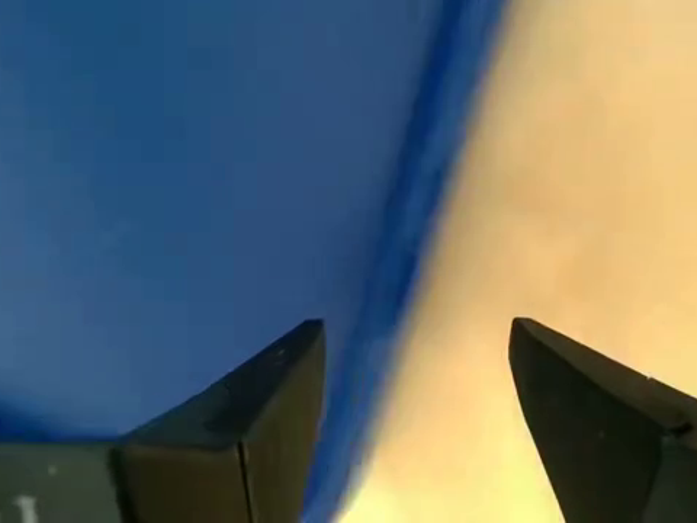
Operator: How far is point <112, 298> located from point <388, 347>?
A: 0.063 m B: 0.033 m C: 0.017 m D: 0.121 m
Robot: D
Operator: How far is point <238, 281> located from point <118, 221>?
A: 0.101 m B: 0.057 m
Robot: B
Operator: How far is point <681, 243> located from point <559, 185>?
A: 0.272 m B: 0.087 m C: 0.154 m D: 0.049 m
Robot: D
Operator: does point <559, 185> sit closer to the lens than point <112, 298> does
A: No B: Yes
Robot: B
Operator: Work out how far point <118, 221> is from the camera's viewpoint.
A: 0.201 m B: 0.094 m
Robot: A
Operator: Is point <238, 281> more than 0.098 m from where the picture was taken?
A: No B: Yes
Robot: B
